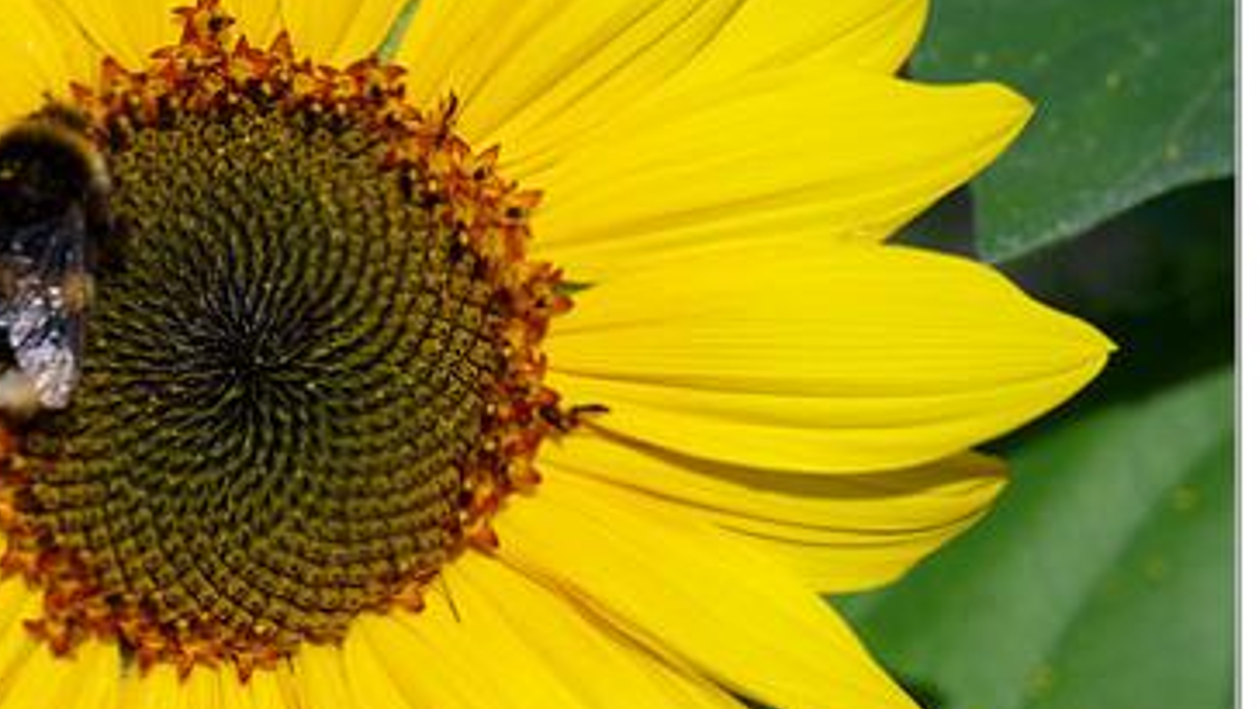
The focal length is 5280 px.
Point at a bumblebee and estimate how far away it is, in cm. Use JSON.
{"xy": [8, 268], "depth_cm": 32.7}
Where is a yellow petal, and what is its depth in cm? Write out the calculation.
Pixel: (821, 354)
Opposite edges: (551, 354), (1105, 354)
Size in pixels = 1105 − 551 = 554 px
Physical size ≈ 3.5 cm
Distance = focal length × physical size / size in pixels = 5280 × 3.5 / 554 = 33.4 cm
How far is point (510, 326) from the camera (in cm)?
34.1
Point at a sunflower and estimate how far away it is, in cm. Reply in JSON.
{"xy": [292, 354], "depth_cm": 34.1}
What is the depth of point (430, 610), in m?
0.34
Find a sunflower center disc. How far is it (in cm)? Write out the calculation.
Pixel: (278, 361)
Opposite edges: (160, 658), (382, 63)
Size in pixels = √((382 − 160)² + (658 − 63)²) = 635 px
Physical size ≈ 4.1 cm
Distance = focal length × physical size / size in pixels = 5280 × 4.1 / 635 = 34.1 cm
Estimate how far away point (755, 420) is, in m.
0.33
